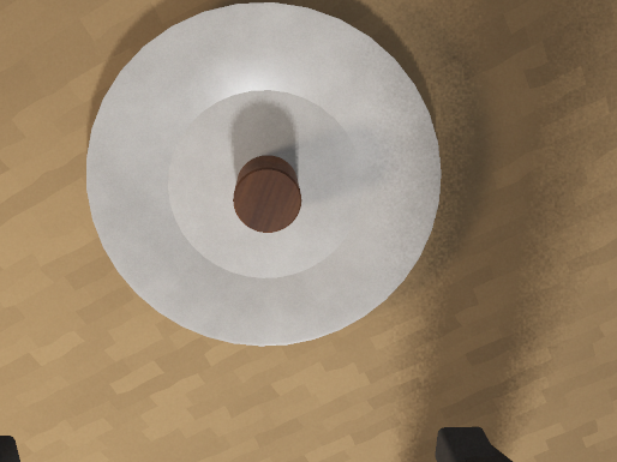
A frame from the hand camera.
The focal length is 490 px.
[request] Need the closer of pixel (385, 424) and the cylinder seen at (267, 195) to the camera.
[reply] It looks like the cylinder seen at (267, 195) is nearer.
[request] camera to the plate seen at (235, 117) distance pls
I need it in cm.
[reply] The camera is 30.8cm from the plate seen at (235, 117).
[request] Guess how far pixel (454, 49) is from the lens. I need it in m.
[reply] About 0.308m.
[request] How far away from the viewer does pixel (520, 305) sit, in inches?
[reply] 14.9in from the camera.
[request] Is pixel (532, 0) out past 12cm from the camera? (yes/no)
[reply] Yes
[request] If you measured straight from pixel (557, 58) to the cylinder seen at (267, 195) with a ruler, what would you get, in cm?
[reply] That's roughly 20.3cm.
